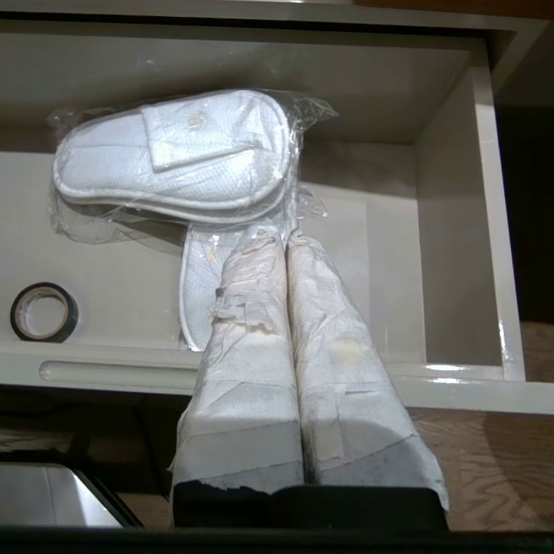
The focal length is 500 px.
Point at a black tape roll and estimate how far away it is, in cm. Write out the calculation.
Location: (38, 291)
Endpoints: (10, 312), (78, 312)
Size in the image = 78 − 10 = 68 px
Physical size ≈ 6.4 cm
Depth = focal length × physical size ÷ size in the image = 500 × 6.4 ÷ 68 = 47.1 cm
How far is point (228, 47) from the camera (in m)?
0.429
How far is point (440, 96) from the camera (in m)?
0.460
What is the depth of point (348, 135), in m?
0.529
